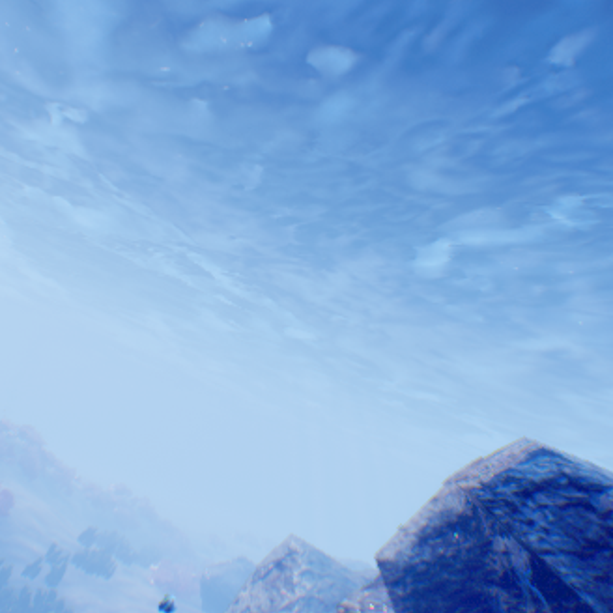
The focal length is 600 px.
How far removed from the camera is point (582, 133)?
1280cm

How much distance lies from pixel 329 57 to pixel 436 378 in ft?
89.5

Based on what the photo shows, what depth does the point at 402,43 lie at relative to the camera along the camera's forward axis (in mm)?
11549

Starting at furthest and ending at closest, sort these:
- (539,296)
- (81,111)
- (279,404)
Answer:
(279,404)
(539,296)
(81,111)

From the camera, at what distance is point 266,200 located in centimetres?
2040

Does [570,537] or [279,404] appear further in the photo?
[279,404]

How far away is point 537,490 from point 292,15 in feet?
33.2

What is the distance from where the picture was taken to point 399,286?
24563 mm

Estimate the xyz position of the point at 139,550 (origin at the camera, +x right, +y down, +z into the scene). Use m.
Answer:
(-7.37, 10.31, 26.96)

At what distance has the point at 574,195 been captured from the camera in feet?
49.4

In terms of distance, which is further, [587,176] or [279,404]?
[279,404]

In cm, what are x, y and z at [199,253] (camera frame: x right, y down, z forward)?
(-523, -267, 2821)

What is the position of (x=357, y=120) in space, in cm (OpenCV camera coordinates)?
(123, -464, 1444)

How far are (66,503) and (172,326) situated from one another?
72.6 ft

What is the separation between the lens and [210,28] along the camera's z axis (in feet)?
41.2

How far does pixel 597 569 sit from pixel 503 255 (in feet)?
51.9

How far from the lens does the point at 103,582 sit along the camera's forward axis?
2007 cm

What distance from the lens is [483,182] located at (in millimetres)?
15595

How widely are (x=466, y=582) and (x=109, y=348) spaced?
77506 millimetres

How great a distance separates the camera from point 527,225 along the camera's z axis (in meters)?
17.1

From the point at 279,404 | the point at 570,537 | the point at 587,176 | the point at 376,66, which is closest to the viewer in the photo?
the point at 570,537

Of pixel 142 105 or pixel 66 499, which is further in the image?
pixel 66 499

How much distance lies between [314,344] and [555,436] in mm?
16615
